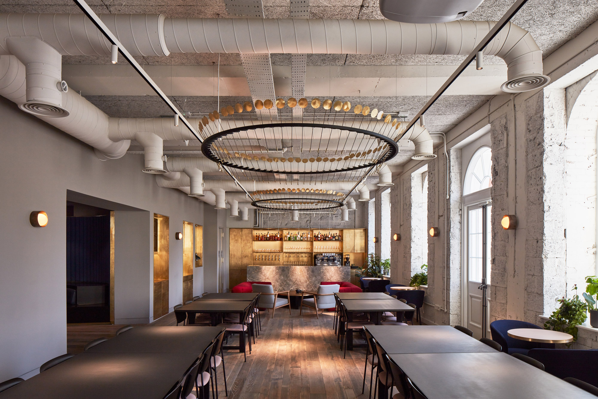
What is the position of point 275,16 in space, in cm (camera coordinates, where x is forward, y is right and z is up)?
(376, -22, 176)

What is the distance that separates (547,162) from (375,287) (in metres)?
7.09

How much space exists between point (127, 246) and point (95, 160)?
3.08m

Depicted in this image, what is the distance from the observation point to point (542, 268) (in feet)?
15.1

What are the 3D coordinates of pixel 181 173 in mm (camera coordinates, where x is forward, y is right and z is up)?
(9469, -2836, 630)

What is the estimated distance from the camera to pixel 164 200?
10273 mm

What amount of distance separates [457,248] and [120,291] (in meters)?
7.34

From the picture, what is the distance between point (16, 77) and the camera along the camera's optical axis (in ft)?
12.4

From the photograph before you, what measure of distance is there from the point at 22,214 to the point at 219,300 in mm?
3262

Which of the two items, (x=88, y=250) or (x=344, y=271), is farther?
(x=344, y=271)

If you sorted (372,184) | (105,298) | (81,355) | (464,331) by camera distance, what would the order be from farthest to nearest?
(372,184) > (105,298) > (464,331) > (81,355)

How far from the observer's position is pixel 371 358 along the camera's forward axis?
20.1ft

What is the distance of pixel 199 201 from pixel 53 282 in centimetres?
914

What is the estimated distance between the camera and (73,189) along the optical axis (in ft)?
19.0

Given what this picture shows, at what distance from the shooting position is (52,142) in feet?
17.5

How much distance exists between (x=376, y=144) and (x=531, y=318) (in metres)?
3.66

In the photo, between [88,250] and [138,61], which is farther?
[88,250]

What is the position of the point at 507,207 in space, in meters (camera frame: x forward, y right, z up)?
(5.43, 2.90, -0.11)

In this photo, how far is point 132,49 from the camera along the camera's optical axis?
3.31 meters

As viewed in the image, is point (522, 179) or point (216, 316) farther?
point (216, 316)

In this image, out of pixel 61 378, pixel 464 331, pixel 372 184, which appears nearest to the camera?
pixel 61 378

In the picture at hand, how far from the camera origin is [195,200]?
13.8 metres

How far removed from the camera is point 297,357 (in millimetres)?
6328
